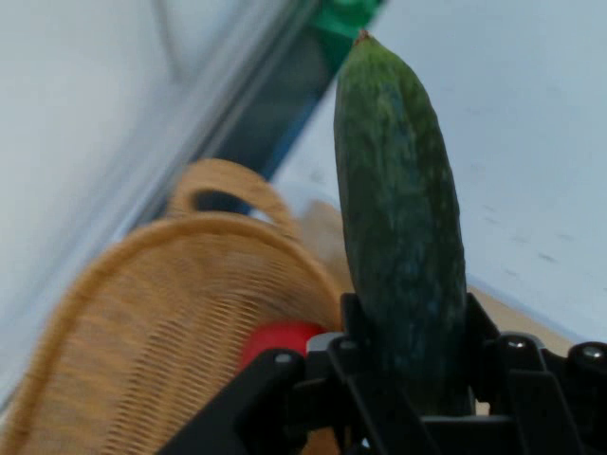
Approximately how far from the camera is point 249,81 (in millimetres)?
650

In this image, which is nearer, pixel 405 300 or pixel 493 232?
pixel 405 300

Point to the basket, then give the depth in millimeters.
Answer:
(143, 323), 507 millimeters

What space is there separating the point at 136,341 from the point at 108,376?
0.036 m

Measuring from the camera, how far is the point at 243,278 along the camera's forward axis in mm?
495

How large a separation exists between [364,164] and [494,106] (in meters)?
0.428

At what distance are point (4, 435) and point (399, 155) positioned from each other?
1.389ft

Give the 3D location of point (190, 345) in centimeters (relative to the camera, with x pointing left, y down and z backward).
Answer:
(9.8, 10.2, -49.5)

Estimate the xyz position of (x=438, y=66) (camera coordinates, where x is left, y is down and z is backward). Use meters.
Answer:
(-0.134, -0.160, -0.575)

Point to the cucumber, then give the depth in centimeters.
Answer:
(403, 238), 15.3 centimeters

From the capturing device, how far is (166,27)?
0.604m

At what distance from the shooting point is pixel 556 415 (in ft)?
0.337

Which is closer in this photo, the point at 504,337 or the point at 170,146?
the point at 504,337

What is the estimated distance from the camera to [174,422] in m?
0.472

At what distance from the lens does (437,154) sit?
0.512 feet

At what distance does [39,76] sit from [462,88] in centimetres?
38.9

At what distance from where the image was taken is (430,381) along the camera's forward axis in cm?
15.5

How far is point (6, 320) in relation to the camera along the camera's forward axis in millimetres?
575

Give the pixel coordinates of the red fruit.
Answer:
[280,339]
